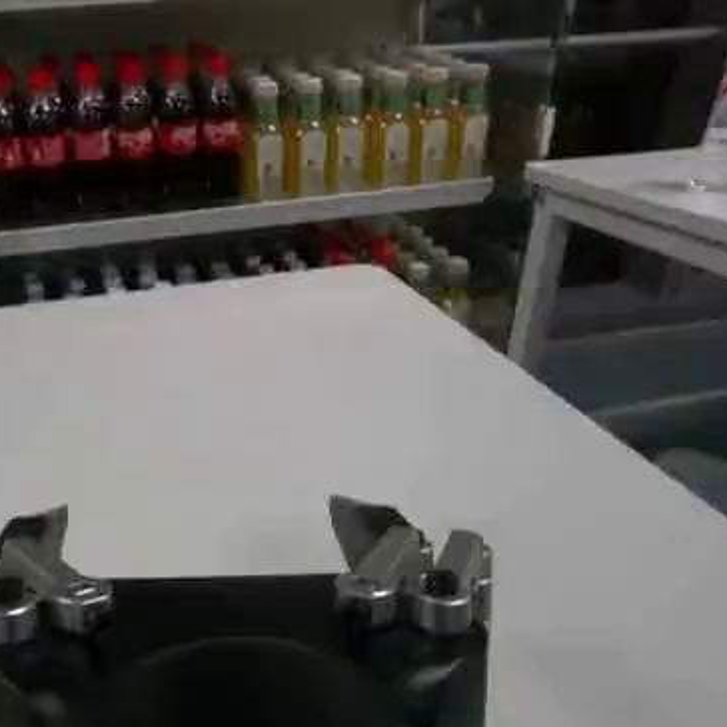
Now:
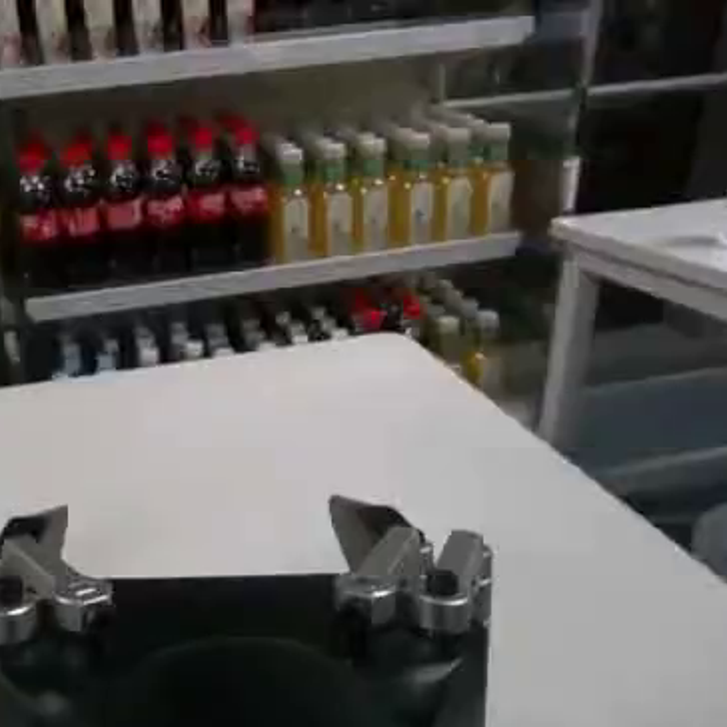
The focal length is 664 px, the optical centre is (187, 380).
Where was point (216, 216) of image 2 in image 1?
[188, 150]
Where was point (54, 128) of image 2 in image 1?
[19, 53]
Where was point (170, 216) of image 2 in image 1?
[140, 148]
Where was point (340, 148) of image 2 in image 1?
[316, 84]
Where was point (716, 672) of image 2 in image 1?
[685, 579]
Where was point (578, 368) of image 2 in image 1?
[545, 313]
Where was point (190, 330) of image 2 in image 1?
[159, 271]
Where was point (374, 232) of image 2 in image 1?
[348, 173]
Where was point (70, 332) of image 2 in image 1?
[35, 272]
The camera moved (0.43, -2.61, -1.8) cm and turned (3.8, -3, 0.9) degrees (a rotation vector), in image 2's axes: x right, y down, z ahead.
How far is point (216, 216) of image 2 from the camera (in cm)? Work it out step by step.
In image 1: (188, 150)
Lens distortion: small
Without the rotation = (188, 150) rotated by (-3.8, 3, -0.9) degrees = (219, 198)
Disparity in y = 198 - 216 = -18 px
Pixels from centre = 198 - 380 = -182 px
Depth = (focal length × move down - pixels from centre × move ahead) / disparity = (664 × (-2.61) - (-182) × (-1.8)) / (-18) = (-1733.04 - 327.6) / (-18) = -2060.64 / (-18) = 114.5 cm
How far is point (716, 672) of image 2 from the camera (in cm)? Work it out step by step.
In image 1: (685, 579)
Lens distortion: too large to triangulate
Depth by eye ≈ 30.1 cm
